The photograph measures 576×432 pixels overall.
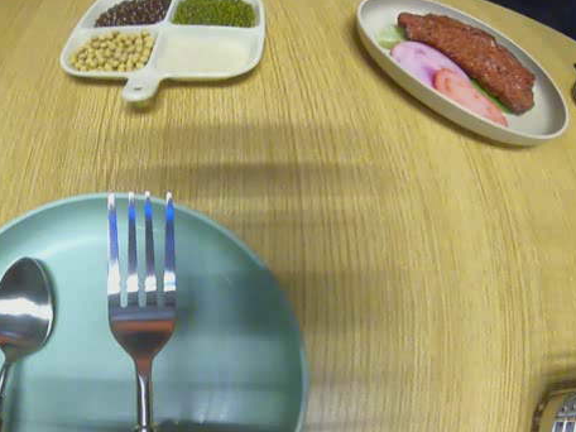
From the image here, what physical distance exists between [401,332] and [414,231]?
73mm

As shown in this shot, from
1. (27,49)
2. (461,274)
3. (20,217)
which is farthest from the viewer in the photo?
(27,49)

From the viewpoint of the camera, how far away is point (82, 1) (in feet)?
1.222

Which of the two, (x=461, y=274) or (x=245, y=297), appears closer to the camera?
(x=245, y=297)

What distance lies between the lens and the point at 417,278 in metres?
0.247

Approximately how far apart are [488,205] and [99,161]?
0.276m

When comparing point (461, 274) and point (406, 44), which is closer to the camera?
point (461, 274)

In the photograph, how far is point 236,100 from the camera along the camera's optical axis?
0.299 metres

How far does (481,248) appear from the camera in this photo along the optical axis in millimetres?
263

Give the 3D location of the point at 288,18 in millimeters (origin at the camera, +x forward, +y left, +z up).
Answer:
(362, -19, 220)

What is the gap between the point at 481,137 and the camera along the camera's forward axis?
1.015ft

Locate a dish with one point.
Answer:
[460,67]

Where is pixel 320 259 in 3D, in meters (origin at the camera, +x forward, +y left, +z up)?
(0.245, -0.019, -0.028)

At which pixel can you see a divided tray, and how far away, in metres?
(166, 38), 0.311 metres

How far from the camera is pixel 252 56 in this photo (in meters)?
0.305

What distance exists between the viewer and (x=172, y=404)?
18.7 cm

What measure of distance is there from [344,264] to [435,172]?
0.359 ft

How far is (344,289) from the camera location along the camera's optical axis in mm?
238

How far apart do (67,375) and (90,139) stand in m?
0.189
